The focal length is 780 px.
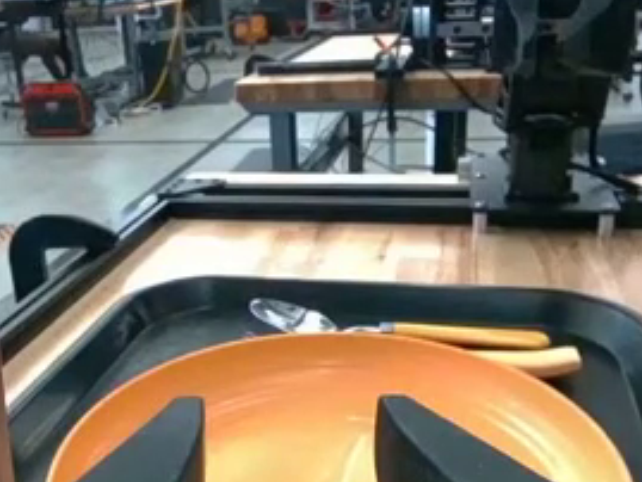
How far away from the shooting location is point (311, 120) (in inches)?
100.14

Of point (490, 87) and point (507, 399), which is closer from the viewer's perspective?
point (507, 399)

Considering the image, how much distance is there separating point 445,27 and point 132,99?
6084mm

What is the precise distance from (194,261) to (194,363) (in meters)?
0.266

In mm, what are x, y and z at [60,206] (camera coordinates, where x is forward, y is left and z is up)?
(3883, 1344, 179)

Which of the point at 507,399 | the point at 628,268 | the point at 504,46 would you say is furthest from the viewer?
the point at 628,268

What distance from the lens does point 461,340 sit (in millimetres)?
505

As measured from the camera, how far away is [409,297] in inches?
21.89

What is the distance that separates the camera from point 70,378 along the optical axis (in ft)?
1.495

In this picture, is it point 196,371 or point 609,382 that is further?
point 609,382

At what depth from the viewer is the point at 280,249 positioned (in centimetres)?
71.1

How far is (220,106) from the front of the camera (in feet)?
20.906

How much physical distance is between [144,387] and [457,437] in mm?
337

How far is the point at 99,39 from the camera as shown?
6.600 m

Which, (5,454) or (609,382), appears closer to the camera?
(5,454)

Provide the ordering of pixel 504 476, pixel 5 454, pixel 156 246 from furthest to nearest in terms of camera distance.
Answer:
pixel 156 246
pixel 5 454
pixel 504 476

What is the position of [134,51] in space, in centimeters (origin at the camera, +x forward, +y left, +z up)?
(631.9, 153.6, 154.8)

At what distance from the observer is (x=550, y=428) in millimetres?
377

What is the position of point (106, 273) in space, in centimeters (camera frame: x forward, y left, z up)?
(65.7, 18.8, -2.8)

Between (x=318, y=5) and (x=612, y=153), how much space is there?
430.3 cm

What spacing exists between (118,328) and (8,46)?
5.960m

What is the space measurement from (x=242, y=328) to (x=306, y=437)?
159 mm

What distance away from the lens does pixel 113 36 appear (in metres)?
6.573
